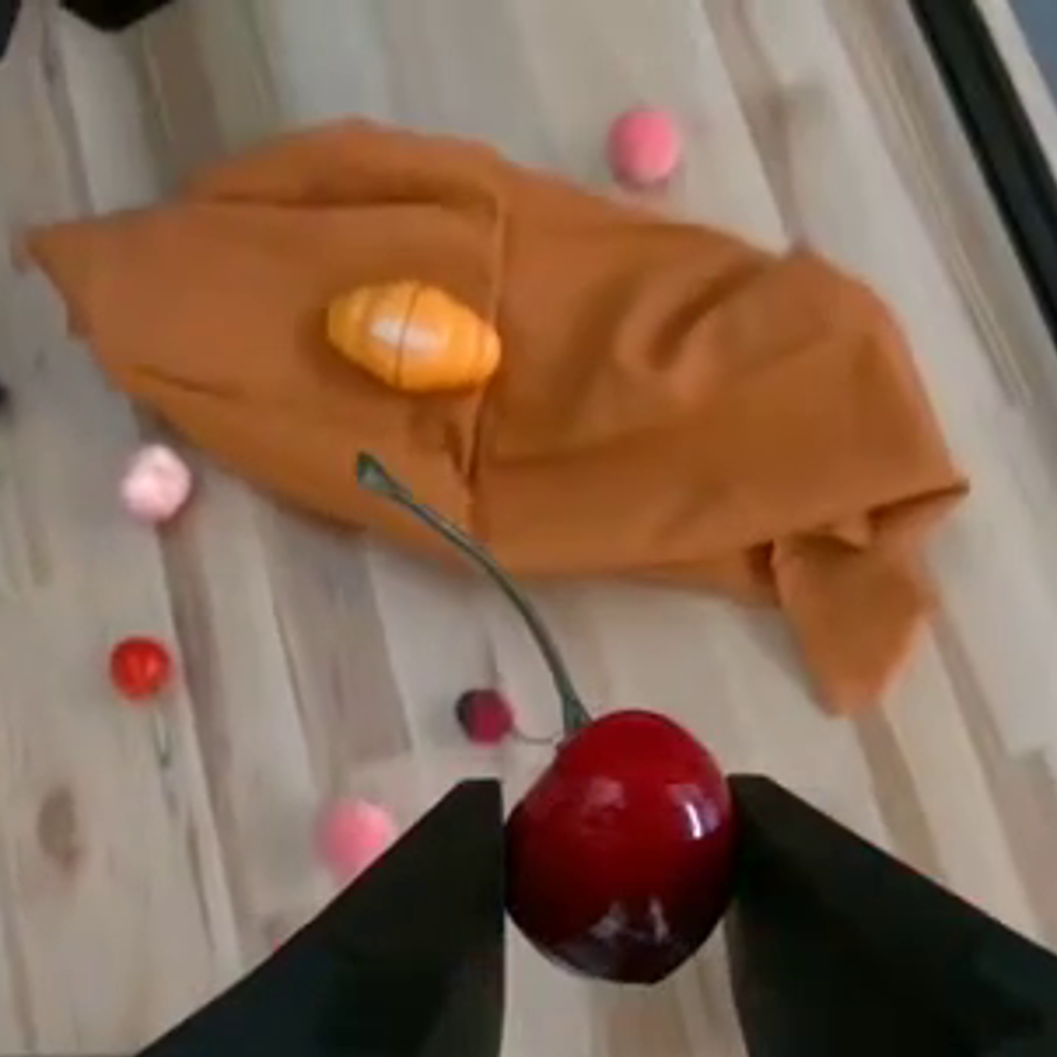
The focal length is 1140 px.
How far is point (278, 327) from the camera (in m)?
0.496
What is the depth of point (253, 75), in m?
0.557
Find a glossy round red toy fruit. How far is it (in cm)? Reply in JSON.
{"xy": [617, 824], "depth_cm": 9.6}
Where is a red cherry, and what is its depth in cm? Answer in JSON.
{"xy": [141, 659], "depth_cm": 47.1}
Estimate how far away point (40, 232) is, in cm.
49.1
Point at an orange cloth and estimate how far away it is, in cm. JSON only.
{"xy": [694, 439], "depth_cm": 47.0}
